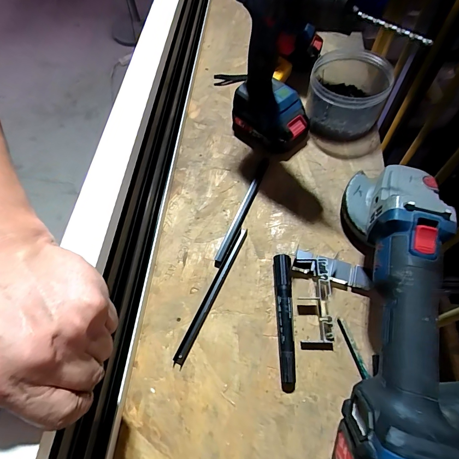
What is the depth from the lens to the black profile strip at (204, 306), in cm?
37.3
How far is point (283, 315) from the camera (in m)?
0.337
